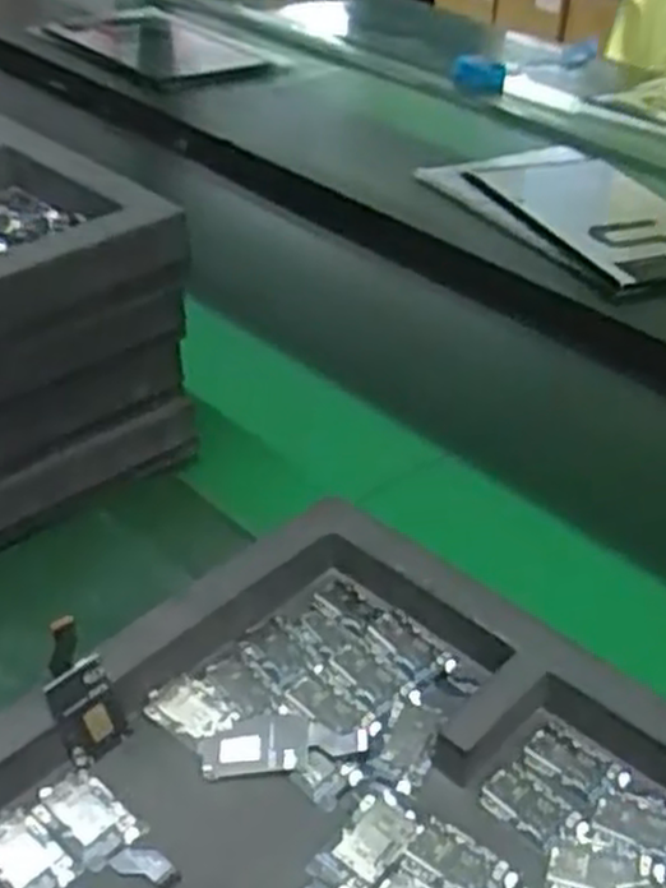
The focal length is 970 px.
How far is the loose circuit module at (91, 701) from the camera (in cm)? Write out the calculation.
Endpoints: (51, 623), (105, 752)
Real span ≈ 5.0 cm
Apparent span = √((105 - 51)² + (752 - 623)²) = 140 px
Distance = focal length × real span / apparent span = 970 × 5.0 / 140 = 34.6 cm
